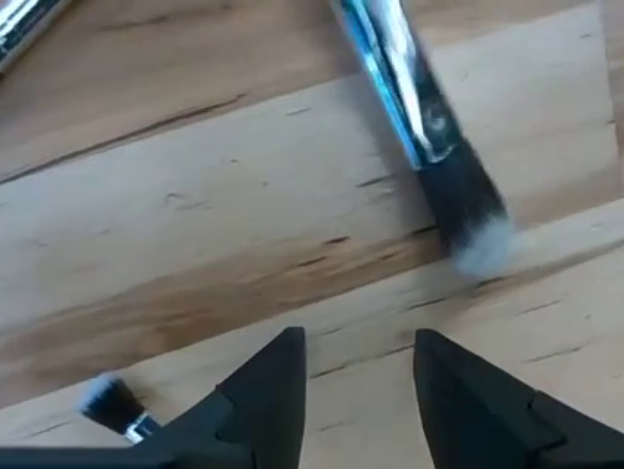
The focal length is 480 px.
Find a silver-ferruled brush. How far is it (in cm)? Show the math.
Position in the image: (431, 133)
Edges: (401, 142), (456, 116)
Apparent size = √((456 - 401)² + (142 - 116)²) = 61 px
True size ≈ 1.3 cm
Distance from the camera = focal length · true size / apparent size = 480 · 1.3 / 61 = 10.2 cm
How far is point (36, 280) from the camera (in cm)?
9.6
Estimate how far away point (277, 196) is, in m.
0.10
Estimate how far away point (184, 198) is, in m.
0.10
